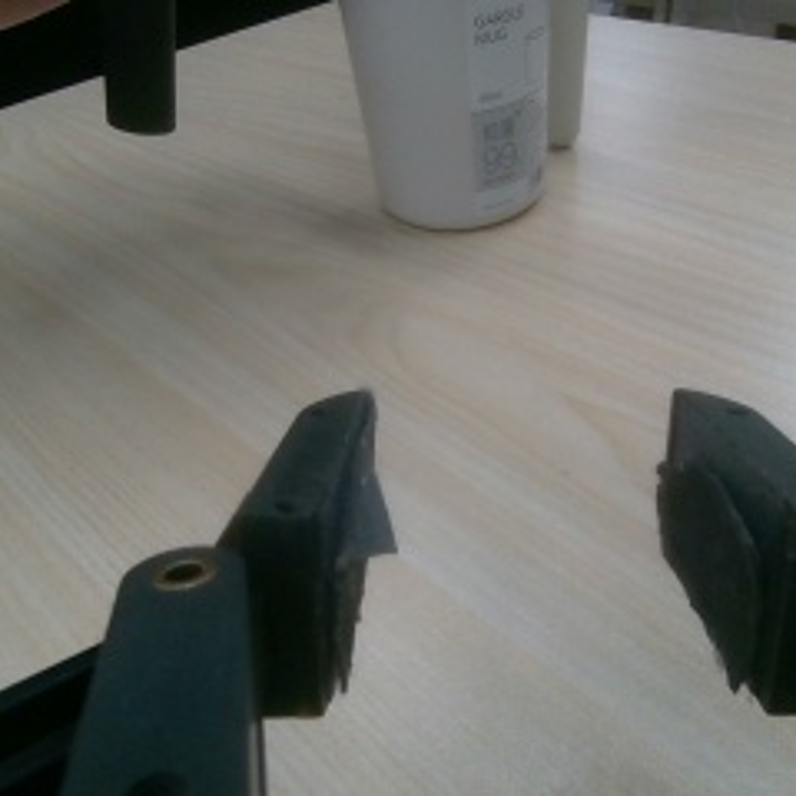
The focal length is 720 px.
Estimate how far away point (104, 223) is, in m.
0.32
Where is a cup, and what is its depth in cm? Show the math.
Position in the image: (452, 114)
Endpoints: (363, 116), (548, 116)
Apparent size = 548 − 363 = 185 px
True size ≈ 6.8 cm
Depth = focal length × true size ÷ apparent size = 720 × 6.8 ÷ 185 = 26.5 cm
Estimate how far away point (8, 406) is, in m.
0.23
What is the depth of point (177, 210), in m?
0.32
